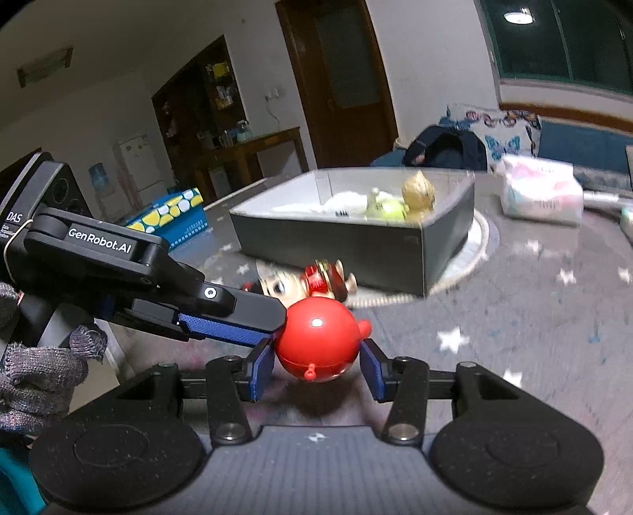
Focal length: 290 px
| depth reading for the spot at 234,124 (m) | 3.1 |
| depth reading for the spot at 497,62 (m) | 1.6 |
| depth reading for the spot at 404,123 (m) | 1.9 |
